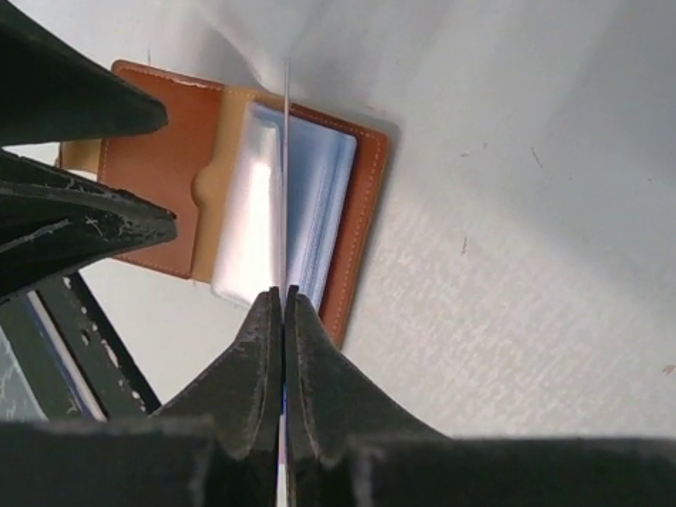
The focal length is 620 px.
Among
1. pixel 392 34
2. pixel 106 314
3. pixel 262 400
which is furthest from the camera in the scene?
pixel 106 314

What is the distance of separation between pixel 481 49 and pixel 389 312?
10.8cm

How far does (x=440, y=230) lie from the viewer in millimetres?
238

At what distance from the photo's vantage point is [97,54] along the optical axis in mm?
391

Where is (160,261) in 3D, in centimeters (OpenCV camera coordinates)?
(-9.5, 0.4, 32.0)

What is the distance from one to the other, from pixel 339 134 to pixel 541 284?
0.10 meters

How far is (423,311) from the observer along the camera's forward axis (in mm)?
247

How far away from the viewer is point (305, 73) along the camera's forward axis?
0.28 metres

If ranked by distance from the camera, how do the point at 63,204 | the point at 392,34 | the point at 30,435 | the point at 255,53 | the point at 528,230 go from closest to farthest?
the point at 30,435, the point at 63,204, the point at 528,230, the point at 392,34, the point at 255,53

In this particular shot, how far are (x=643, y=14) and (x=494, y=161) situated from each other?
6.3cm

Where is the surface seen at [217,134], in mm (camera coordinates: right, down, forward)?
(-60, -59, 298)

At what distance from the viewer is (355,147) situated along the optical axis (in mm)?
250

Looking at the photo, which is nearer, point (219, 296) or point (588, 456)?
point (588, 456)

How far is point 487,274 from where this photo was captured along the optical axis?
227 millimetres

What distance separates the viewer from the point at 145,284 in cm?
37.4

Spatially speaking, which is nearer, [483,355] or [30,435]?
[30,435]

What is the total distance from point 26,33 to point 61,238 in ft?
0.25

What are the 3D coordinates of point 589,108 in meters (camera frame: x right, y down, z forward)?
(0.079, -0.046, 0.200)

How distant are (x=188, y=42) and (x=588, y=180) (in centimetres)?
22.5

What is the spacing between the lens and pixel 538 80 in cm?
20.9

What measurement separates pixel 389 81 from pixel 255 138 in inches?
2.88

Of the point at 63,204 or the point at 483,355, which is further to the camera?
the point at 483,355

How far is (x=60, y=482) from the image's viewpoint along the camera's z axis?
3.1cm
